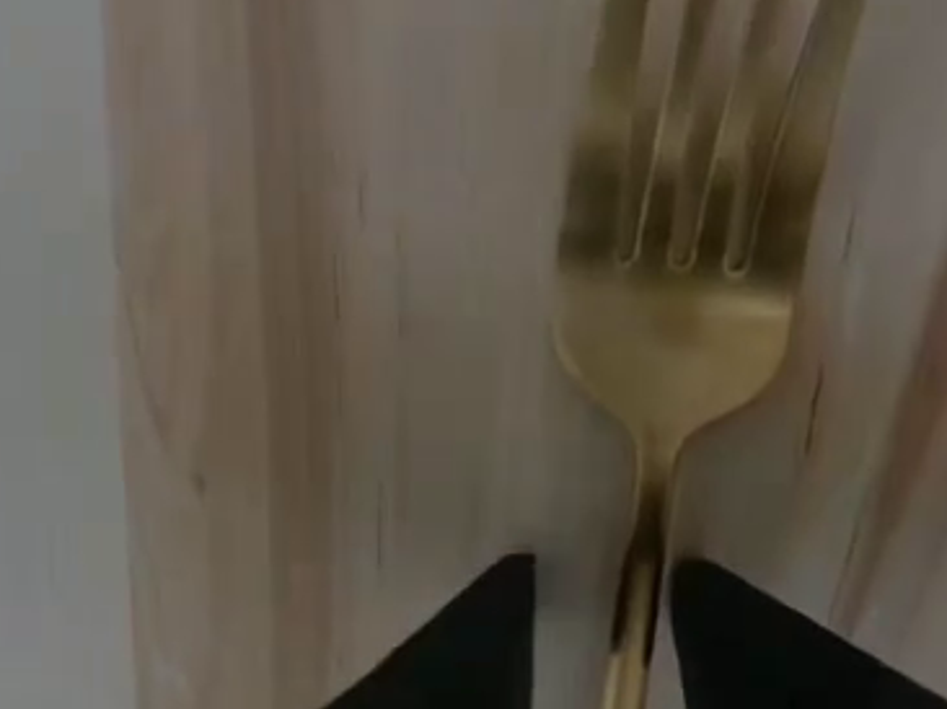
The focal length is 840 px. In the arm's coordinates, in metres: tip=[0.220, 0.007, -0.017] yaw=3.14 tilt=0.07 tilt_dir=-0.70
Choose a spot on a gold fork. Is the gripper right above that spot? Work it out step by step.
Gold fork: pixel (681, 270)
Spot straight below the gripper: (621, 603)
Gap right in the picture ~ 0.005 m
Gap up in the picture ~ 0.043 m
Picture right, in the arm's axes = (cos(yaw), sin(yaw)) = (cos(3.14), sin(3.14)) = (-1.000, 0.002)
Picture up, in the arm's axes = (-sin(yaw), cos(yaw)) = (-0.002, -1.000)
Move = gap right * picture right + gap up * picture up = 0.005 * (-1.000, 0.002) + 0.043 * (-0.002, -1.000) = (-0.005, -0.043) m
New position = tip + move = (0.220, 0.007) + (-0.005, -0.043) = (0.215, -0.036) m
Distance to move = sqrt((-0.005)**2 + (-0.043)**2) = 0.043 m
Lined up (within 0.02 m)? 0.043 >= 0.02, so no
